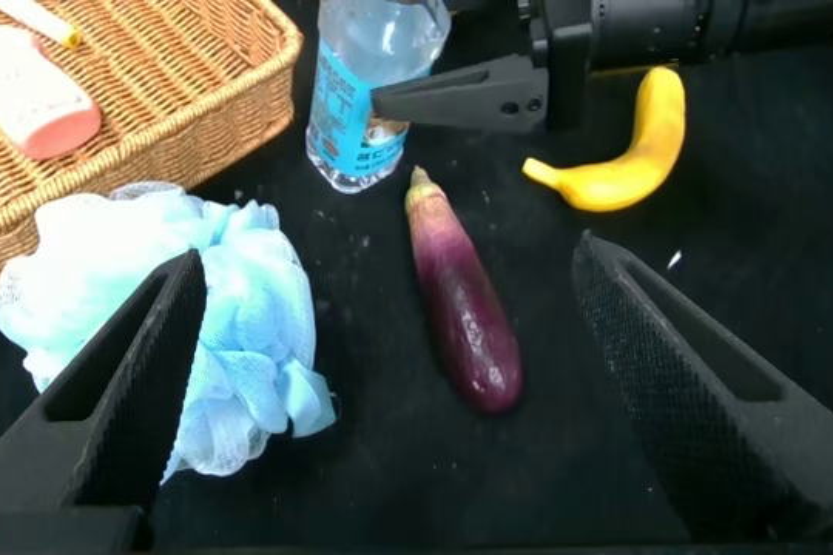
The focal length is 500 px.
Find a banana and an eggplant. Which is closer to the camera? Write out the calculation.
Banana: at (607, 185), depth ≈ 35.4 cm
Eggplant: at (472, 332), depth ≈ 28.0 cm
Compare the depths: 28.0 < 35.4
Answer: eggplant
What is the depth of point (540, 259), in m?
0.346
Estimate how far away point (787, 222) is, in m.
0.396
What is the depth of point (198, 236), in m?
0.213
